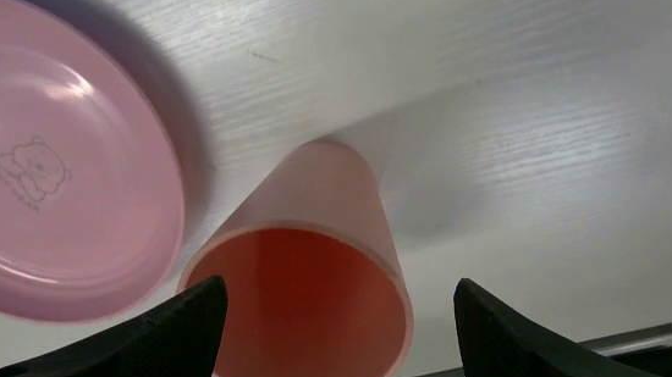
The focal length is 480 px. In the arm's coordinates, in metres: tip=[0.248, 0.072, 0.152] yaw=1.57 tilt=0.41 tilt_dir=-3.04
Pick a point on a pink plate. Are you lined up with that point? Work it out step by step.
Pink plate: at (71, 192)
Going straight down, the gripper lands at: (356, 180)
Error right in the picture ≈ -0.175 m
Error up in the picture ≈ -0.026 m
Picture right, in the arm's axes = (cos(yaw), sin(yaw)) = (cos(1.57), sin(1.57)) = (0.001, 1.000)
Picture up, in the arm's axes = (-sin(yaw), cos(yaw)) = (-1.000, 0.001)
Move = error right × picture right + error up × picture up = -0.175 × (0.001, 1.000) + (-0.026) × (-1.000, 0.001) = (0.026, -0.175) m
New position = tip + move = (0.248, 0.072) + (0.026, -0.175) = (0.274, -0.103) m
Distance to move = √(0.026² + (-0.175)²) = 0.177 m
Lined up (within 0.02 m)? 0.177 ≥ 0.02, so no
